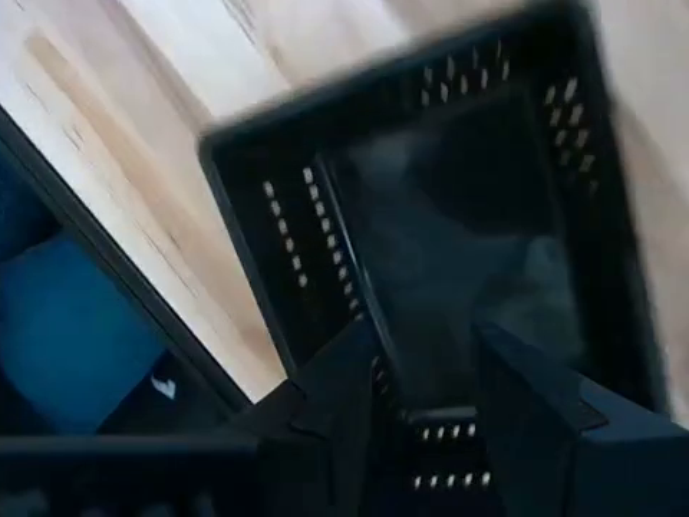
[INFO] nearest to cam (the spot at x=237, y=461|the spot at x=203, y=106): The spot at x=237, y=461
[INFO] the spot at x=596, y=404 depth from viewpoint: 0.064 m
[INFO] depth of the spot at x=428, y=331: 0.210 m
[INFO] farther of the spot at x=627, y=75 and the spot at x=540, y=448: The spot at x=627, y=75
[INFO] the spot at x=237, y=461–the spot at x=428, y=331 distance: 0.182 m
